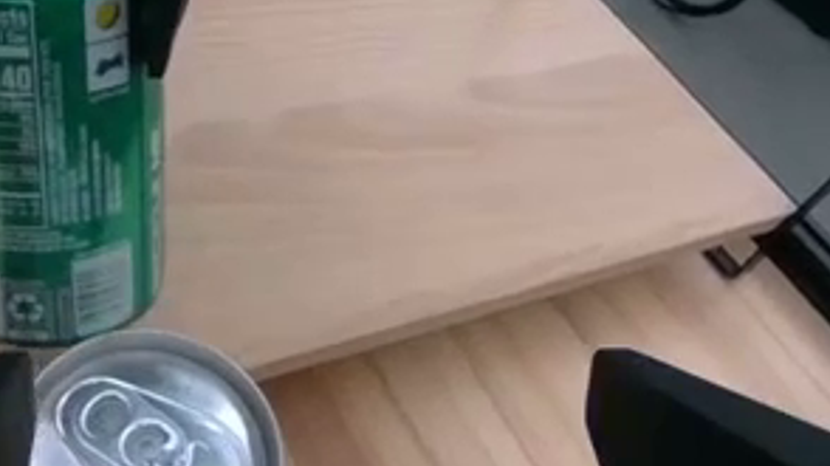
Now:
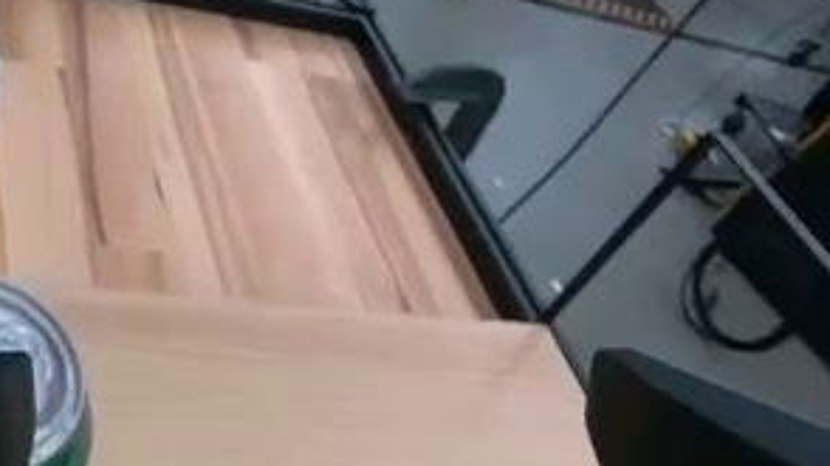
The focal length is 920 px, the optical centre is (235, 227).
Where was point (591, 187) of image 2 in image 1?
out of view
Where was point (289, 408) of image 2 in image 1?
[324, 45]
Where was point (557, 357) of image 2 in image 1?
out of view
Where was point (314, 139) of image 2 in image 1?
out of view
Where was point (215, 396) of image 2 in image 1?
[254, 47]
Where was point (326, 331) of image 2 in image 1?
out of view
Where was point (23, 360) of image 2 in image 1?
on the gripper
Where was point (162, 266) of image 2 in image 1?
out of view
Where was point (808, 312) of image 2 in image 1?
out of view
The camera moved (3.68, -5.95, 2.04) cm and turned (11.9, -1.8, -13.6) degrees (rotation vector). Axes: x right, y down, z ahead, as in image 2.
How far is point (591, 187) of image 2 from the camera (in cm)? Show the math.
Match in image 1: out of view, so can't triangulate
Estimated depth ≈ 250.2 cm
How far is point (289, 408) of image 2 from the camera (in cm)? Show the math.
Match in image 1: (324, 45)
Lens distortion: small
With the camera's turn undone = (324, 45) rotated by (-11.9, 1.8, 13.6) degrees = (369, 265)
Parallax in y = 265 − 408 = -143 px
Pixels from centre = 265 − 227 = 38 px
Depth = (focal length × move down − pixels from centre × move ahead) ÷ parallax = (920 × (-5.95) − 38 × 2.04) ÷ (-143) = (-5474 − 77.52) ÷ (-143) = -5551.52 ÷ (-143) = 38.8 cm
